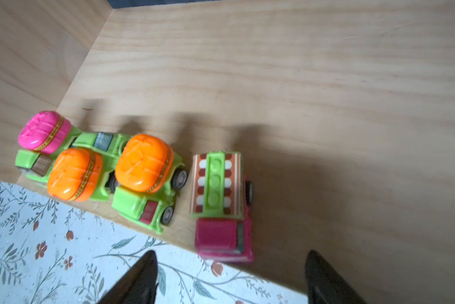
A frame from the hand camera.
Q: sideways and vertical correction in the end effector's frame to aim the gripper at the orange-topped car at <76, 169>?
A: left: 3.6 inches / up: 0.9 inches
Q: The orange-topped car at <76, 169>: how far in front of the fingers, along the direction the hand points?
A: 1.6 inches
